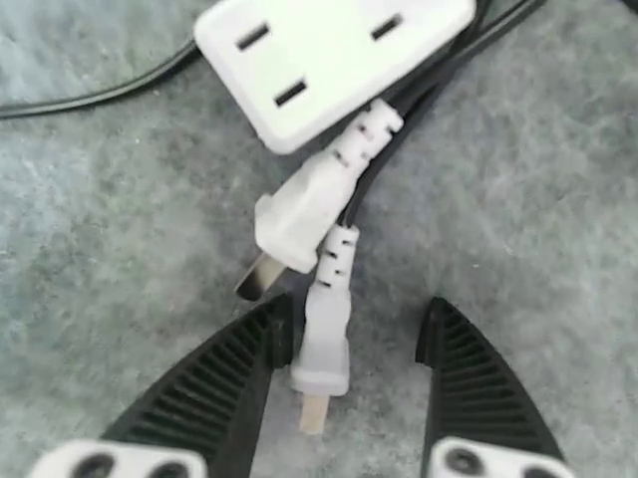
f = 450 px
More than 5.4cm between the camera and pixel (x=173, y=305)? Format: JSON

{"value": true}

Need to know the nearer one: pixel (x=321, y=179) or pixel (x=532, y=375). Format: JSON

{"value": "pixel (x=321, y=179)"}

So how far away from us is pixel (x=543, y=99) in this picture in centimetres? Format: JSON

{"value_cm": 10.4}

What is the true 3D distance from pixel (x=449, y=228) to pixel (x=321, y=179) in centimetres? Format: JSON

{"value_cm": 3.8}

